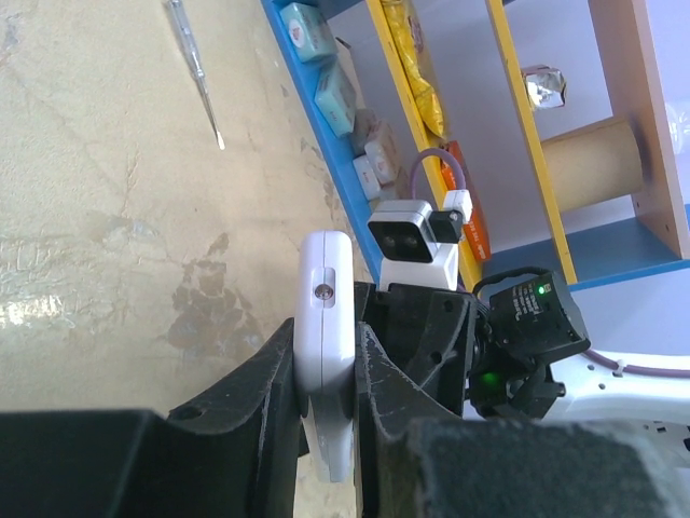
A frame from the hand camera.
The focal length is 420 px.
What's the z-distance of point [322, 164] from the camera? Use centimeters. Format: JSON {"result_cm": 60.0}
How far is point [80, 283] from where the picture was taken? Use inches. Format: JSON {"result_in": 9.7}
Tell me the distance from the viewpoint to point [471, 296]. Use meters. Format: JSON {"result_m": 0.267}
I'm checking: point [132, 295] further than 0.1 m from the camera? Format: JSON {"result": true}
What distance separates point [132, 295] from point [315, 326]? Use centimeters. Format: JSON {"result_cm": 20.8}
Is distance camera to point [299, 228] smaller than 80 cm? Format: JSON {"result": true}
